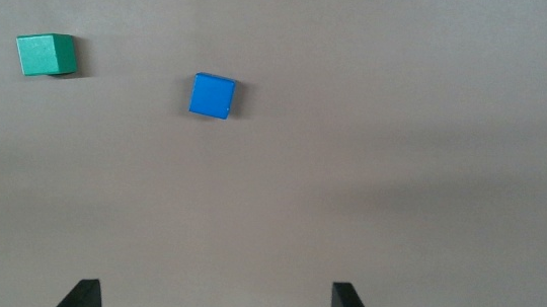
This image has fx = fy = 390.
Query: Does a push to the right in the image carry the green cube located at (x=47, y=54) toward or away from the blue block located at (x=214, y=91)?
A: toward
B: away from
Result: A
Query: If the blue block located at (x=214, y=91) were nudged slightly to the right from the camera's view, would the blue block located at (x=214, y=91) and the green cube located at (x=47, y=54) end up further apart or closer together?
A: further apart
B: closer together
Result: A
